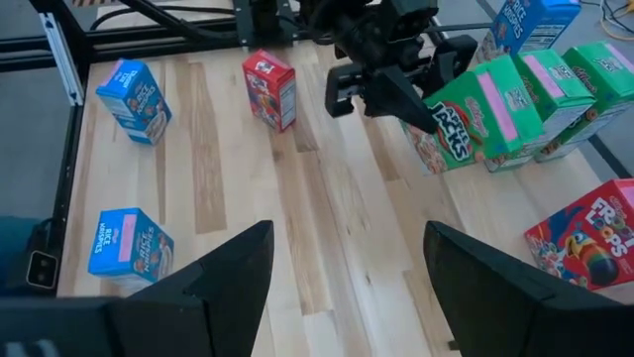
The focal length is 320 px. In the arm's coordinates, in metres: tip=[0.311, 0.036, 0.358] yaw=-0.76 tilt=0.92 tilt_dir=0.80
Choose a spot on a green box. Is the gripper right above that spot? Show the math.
Green box: at (604, 69)
Spot straight below the gripper: (325, 344)
Offset right in the picture ≈ 0.265 m
Offset up in the picture ≈ 0.216 m
Picture right, in the arm's axes = (cos(yaw), sin(yaw)) = (cos(-0.76), sin(-0.76)) = (0.725, -0.689)
Picture up, in the arm's axes = (-sin(yaw), cos(yaw)) = (0.689, 0.725)
Move = offset right × picture right + offset up × picture up = 0.265 × (0.725, -0.689) + 0.216 × (0.689, 0.725) = (0.341, -0.026) m
Target = tip + move = (0.311, 0.036) + (0.341, -0.026) = (0.652, 0.010) m
Distance to move = √(0.341² + (-0.026)²) = 0.342 m
Lined up (within 0.02 m)? 0.342 ≥ 0.02, so no
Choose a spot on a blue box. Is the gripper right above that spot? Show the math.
Blue box: at (531, 21)
Spot straight below the gripper: (325, 344)
Offset right in the picture ≈ 0.237 m
Offset up in the picture ≈ 0.319 m
Picture right, in the arm's axes = (cos(yaw), sin(yaw)) = (cos(-0.76), sin(-0.76)) = (0.725, -0.689)
Picture up, in the arm's axes = (-sin(yaw), cos(yaw)) = (0.689, 0.725)
Move = offset right × picture right + offset up × picture up = 0.237 × (0.725, -0.689) + 0.319 × (0.689, 0.725) = (0.392, 0.068) m
Target = tip + move = (0.311, 0.036) + (0.392, 0.068) = (0.703, 0.104) m
Distance to move = √(0.392² + 0.068²) = 0.398 m
Lined up (within 0.02 m)? 0.398 ≥ 0.02, so no
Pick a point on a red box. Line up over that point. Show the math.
Red box: at (269, 74)
Spot straight below the gripper: (325, 344)
Offset right in the picture ≈ -0.089 m
Offset up in the picture ≈ 0.353 m
Picture right, in the arm's axes = (cos(yaw), sin(yaw)) = (cos(-0.76), sin(-0.76)) = (0.725, -0.689)
Picture up, in the arm's axes = (-sin(yaw), cos(yaw)) = (0.689, 0.725)
Move = offset right × picture right + offset up × picture up = -0.089 × (0.725, -0.689) + 0.353 × (0.689, 0.725) = (0.179, 0.317) m
Target = tip + move = (0.311, 0.036) + (0.179, 0.317) = (0.490, 0.353) m
Distance to move = √(0.179² + 0.317²) = 0.364 m
Lined up before moving (within 0.02 m)? 0.364 ≥ 0.02, so no
